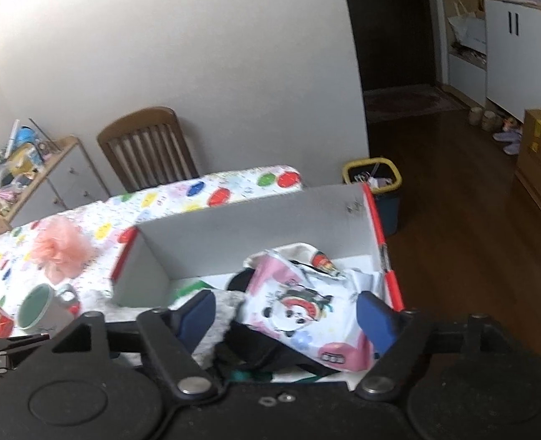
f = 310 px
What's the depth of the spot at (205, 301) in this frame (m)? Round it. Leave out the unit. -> 0.12
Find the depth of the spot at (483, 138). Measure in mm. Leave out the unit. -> 1639
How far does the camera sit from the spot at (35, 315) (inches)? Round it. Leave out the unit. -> 14
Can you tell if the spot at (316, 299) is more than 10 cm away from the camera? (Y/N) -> Y
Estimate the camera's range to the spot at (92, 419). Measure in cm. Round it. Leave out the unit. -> 4
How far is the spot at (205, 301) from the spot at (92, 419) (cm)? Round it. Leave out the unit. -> 8
